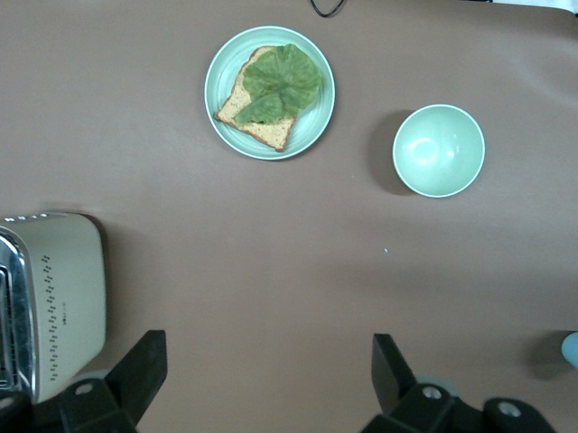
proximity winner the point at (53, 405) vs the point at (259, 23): the point at (53, 405)
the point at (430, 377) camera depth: 0.602 m
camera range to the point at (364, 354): 0.599 m
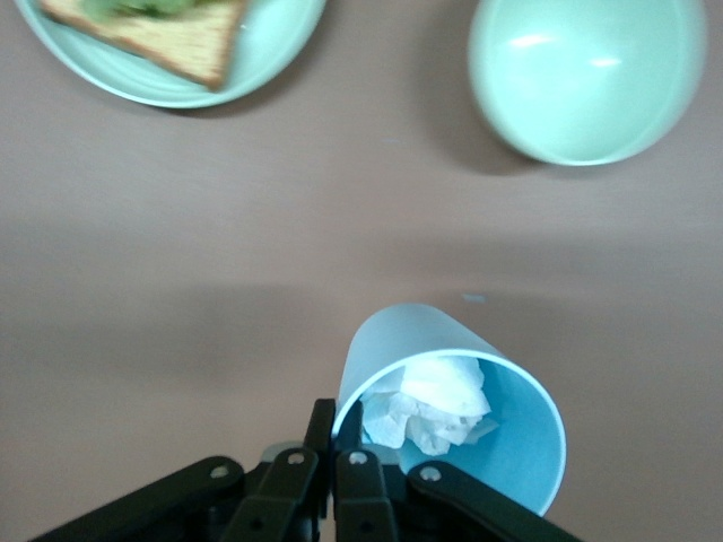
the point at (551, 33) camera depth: 0.296 m
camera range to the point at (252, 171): 0.313 m
